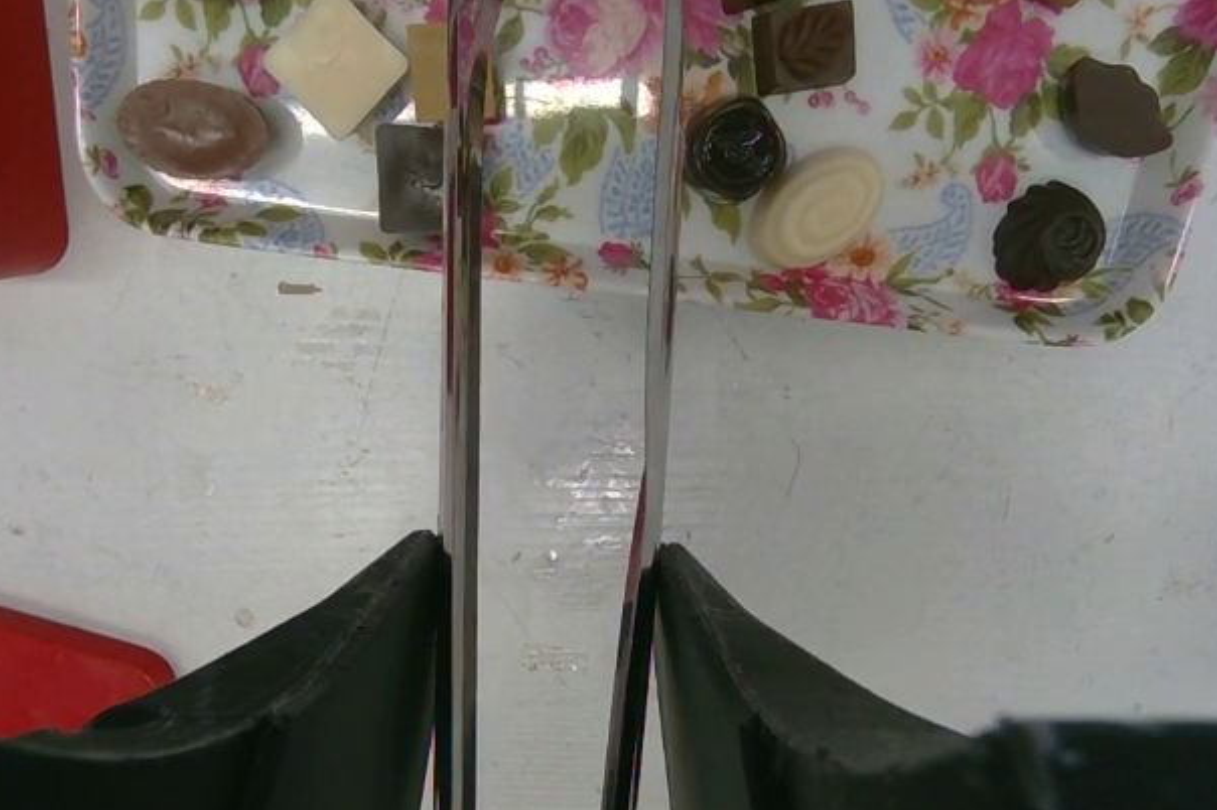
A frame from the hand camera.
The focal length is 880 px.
Query: Bucketing x into two bins where bin 0 is the right half, which does the cream square fall in, column 0 or column 1?
Result: column 1
Query: If the cream square is the target, which direction of camera turn would correct the aim, right or left?
Result: left
Query: From which side should air be blown at the flower-print tray near 948,105 to move it toward the photo's middle, right or left?
Result: right
